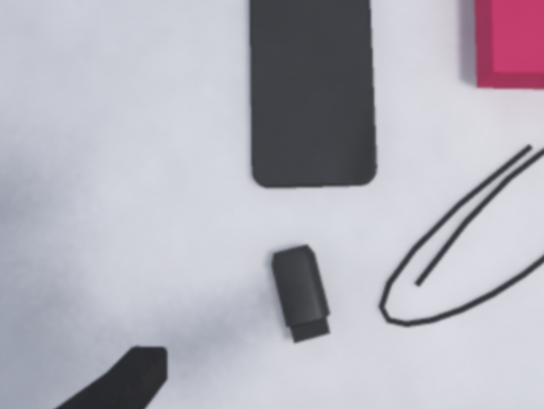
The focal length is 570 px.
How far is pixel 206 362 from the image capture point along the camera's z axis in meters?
0.33

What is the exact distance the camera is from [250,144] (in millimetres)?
336

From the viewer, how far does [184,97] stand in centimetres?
34.2

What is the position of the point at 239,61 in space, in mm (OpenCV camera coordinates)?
(-18, -84, 341)

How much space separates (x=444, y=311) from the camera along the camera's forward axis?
12.57 inches

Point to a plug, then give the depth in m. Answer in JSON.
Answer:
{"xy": [301, 292], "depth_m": 0.311}

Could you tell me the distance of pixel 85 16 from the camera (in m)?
0.35

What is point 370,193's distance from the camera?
0.33 m

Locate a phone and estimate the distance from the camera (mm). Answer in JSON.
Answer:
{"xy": [311, 65], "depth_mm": 328}

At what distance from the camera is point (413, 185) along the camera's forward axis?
1.070ft

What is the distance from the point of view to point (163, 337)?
33.2 centimetres
